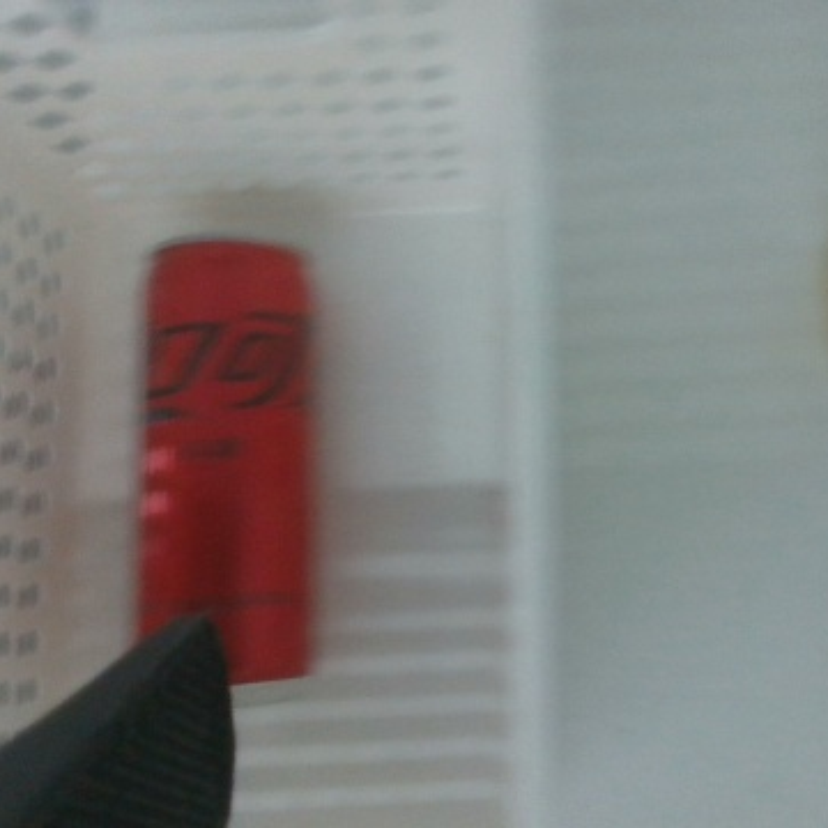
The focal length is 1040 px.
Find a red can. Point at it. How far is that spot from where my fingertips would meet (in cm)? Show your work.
Where the fingertips would meet: pixel (549, 686), depth ≈ 11.9 cm
Red can: pixel (226, 449), depth ≈ 29.9 cm
Ahead = object depth - fingertip depth = 29.9 - 11.9 = 18.0 cm
Right of the fingertips ≈ -8.6 cm
Down from the fingertips ≈ -2.1 cm
Straight-line distance = sqrt(ahead^2 + right^2 + down^2) = sqrt(18.0^2 + (-8.6)^2 + (-2.1)^2) = 20.1 cm
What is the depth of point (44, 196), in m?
0.340
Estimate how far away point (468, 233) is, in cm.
37.8
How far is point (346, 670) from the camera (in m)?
0.345
